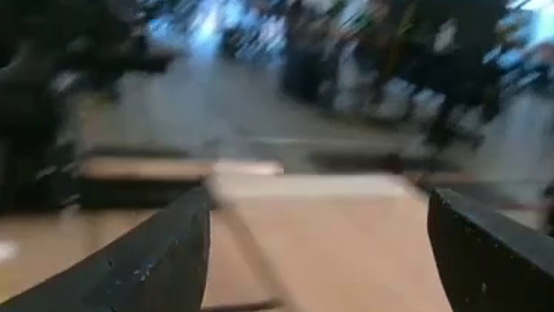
| camera-to-surface at (403, 129) distance (feet) | 15 |
| camera-to-surface at (411, 67) distance (feet) | 15 |
| camera-to-surface at (515, 44) distance (feet) | 15 |
